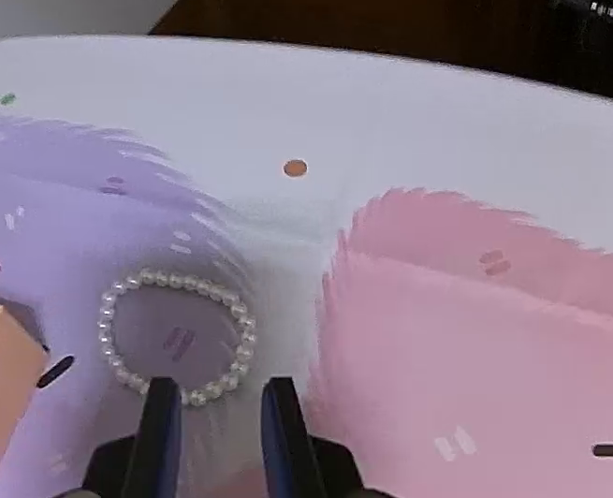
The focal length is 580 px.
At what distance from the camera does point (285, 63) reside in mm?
364

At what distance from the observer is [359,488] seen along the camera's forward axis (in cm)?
8.9

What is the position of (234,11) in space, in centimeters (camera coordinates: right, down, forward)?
(-20.8, -73.9, 166.7)

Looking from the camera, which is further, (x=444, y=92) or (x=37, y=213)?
(x=444, y=92)

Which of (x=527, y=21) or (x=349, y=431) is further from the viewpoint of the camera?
(x=527, y=21)

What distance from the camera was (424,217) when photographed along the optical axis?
0.286 meters

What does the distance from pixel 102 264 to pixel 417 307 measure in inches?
6.24

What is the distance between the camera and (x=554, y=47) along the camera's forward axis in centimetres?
98.1

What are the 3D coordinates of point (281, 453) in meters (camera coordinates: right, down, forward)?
(-0.004, 0.035, 0.095)

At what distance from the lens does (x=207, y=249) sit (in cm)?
28.3

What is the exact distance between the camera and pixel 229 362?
24.8cm

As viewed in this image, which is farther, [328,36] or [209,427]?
[328,36]

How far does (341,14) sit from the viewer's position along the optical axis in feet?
5.139

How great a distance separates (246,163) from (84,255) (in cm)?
10.2

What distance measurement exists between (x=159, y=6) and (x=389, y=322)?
4.720 ft

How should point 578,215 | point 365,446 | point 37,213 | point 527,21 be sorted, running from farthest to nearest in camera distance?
point 527,21
point 37,213
point 578,215
point 365,446

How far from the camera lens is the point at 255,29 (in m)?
1.659

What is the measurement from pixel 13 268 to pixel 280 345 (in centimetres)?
15.5

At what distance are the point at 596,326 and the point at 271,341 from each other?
154 mm

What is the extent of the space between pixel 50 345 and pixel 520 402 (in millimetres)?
219

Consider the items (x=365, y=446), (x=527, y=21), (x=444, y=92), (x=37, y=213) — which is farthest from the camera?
(x=527, y=21)

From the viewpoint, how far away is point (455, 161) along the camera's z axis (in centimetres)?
30.6

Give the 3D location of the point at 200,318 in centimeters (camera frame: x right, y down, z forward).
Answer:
(-4.9, 3.2, 26.1)
